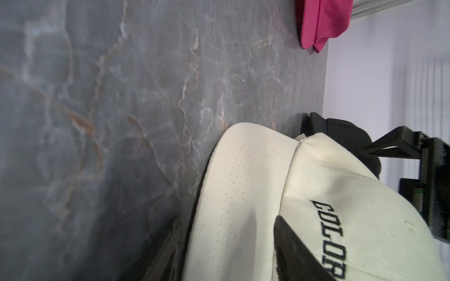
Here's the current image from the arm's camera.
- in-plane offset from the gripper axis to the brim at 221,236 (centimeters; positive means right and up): (-0.4, -0.5)
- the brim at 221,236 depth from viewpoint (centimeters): 9.5
